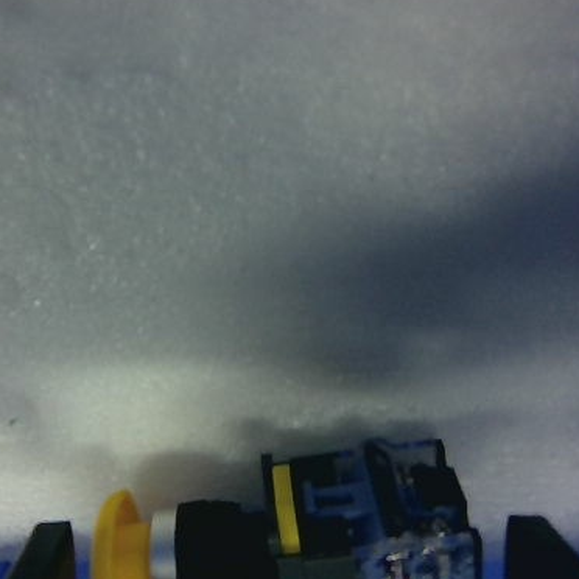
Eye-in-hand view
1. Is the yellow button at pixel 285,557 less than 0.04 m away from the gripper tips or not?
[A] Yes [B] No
A
